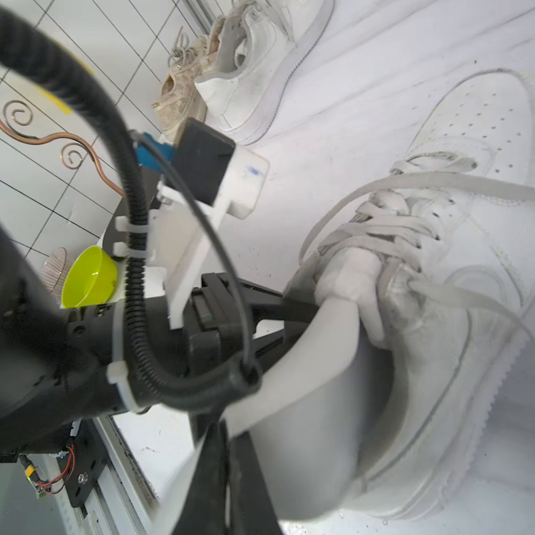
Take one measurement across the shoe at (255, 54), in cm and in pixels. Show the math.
Actual span ≈ 11.8 cm
Endpoints: (219, 34), (291, 74)
Span in the image = √((291 − 219)² + (74 − 34)²) = 82 px
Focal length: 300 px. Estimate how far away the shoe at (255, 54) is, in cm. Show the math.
Distance from the camera = focal length × actual span / span in the image = 300 × 11.8 / 82 = 43.2 cm
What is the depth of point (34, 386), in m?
0.12
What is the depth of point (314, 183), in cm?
35.9
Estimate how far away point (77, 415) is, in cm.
14.0
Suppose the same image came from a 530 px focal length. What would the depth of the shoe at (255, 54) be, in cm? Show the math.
Distance from the camera = focal length × actual span / span in the image = 530 × 11.8 / 82 = 76.3 cm
